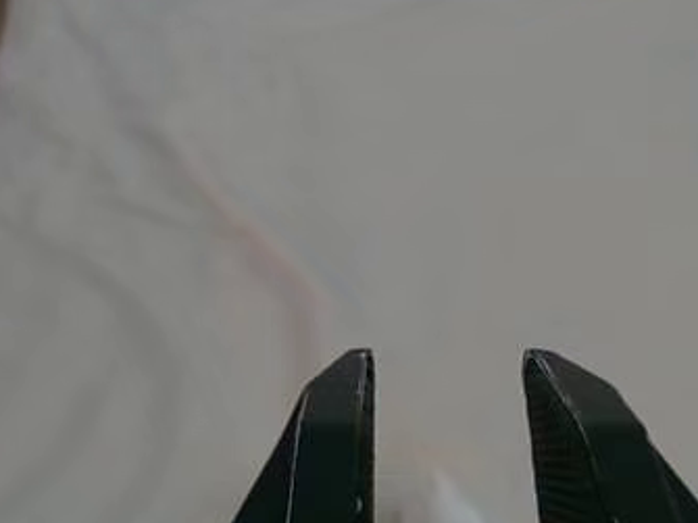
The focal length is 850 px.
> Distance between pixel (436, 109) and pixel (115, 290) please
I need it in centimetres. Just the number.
19.2
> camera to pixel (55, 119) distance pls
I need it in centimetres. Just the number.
47.2
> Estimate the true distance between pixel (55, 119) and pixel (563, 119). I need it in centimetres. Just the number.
27.6
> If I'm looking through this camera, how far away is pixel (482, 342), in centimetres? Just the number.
37.7
